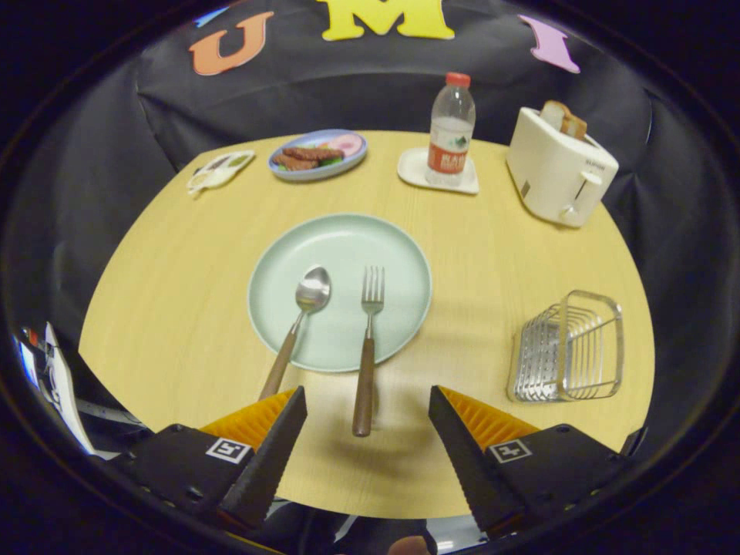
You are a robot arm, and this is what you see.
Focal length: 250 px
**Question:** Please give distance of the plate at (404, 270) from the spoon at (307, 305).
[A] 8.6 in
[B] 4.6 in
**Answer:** B

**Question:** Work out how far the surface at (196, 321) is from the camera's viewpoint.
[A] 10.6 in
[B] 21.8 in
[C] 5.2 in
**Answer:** A

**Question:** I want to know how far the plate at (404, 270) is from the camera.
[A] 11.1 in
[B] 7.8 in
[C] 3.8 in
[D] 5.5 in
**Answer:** A

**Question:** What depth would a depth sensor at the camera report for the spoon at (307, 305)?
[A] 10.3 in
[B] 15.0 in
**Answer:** A

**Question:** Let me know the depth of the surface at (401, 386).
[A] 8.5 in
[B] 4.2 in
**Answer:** A

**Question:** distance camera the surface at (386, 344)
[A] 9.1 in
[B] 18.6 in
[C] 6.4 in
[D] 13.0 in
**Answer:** A

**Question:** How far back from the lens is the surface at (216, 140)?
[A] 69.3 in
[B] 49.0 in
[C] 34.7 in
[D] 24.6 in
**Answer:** D

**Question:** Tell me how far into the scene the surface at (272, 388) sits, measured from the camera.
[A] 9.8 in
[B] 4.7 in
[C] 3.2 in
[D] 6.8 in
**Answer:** D

